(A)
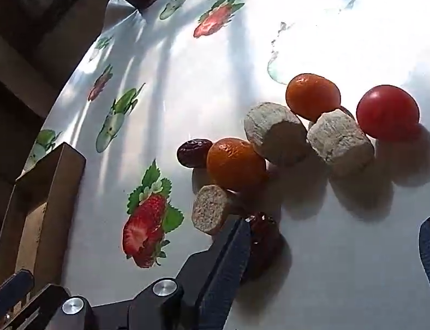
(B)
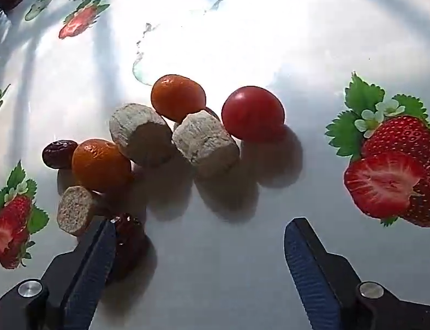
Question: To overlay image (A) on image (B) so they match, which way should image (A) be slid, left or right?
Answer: left

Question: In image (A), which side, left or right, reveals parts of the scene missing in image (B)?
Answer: left

